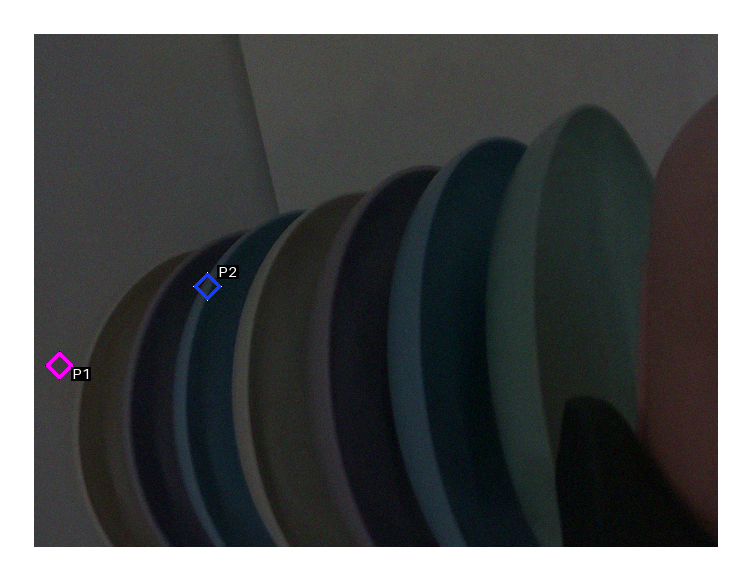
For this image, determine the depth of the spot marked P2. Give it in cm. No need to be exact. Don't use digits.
twenty-nine centimetres
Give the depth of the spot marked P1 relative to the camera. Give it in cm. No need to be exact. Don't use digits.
thirty-five centimetres
